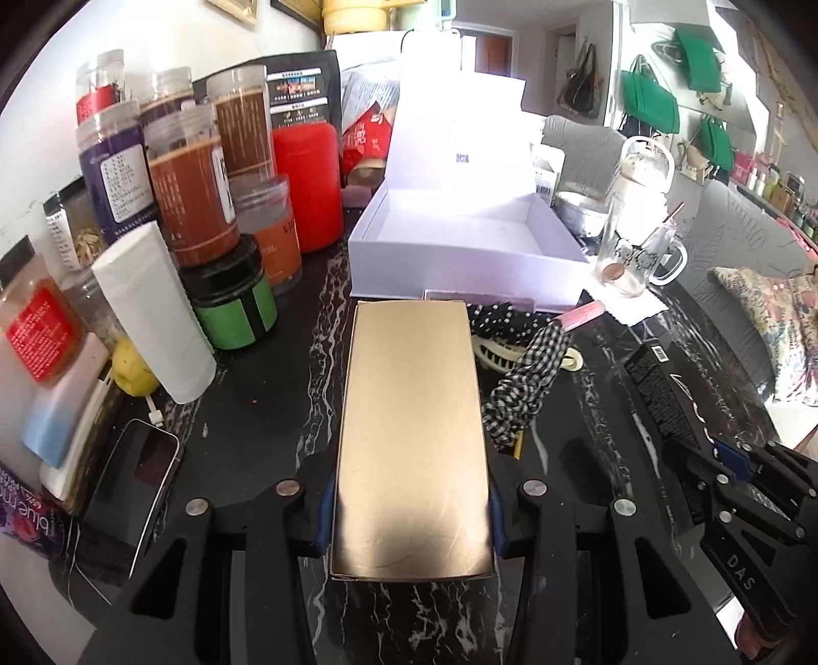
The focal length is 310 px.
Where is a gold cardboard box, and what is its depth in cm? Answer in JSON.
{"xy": [410, 518], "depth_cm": 7.7}
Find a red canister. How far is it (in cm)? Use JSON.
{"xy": [305, 151], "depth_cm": 27.1}
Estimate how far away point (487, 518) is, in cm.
7.7
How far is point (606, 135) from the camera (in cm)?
59.1
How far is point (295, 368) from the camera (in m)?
0.231
